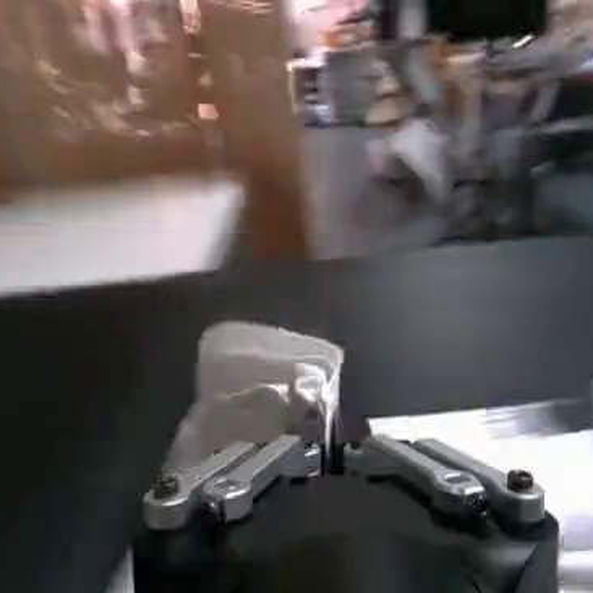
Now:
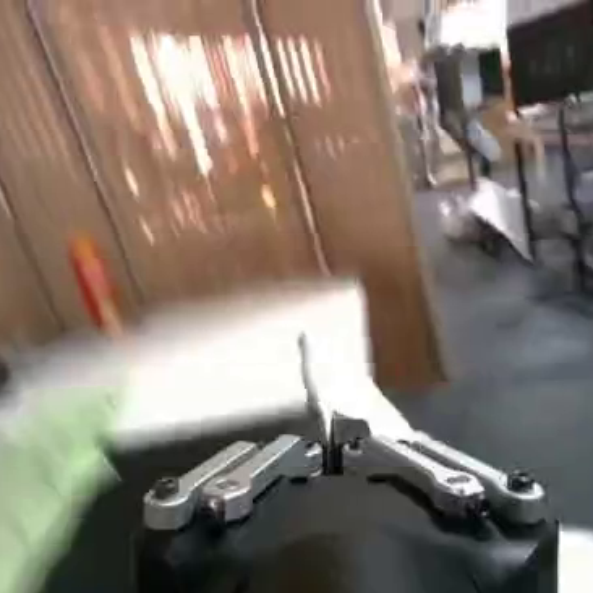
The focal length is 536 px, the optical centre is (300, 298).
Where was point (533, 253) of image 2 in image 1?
[448, 200]
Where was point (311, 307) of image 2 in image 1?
[192, 201]
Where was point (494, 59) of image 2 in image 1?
out of view
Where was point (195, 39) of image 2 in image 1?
out of view
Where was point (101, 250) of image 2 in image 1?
out of view
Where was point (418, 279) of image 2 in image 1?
[300, 186]
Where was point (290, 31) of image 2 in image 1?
out of view
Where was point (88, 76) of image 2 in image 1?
out of view
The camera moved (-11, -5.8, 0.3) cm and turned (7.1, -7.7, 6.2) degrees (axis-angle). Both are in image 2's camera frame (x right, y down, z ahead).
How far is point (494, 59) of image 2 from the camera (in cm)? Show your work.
Match in image 1: out of view, so can't triangulate
Estimated depth ≈ 303.6 cm
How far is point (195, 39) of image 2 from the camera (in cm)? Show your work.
Match in image 1: out of view, so can't triangulate
Estimated depth ≈ 118.9 cm
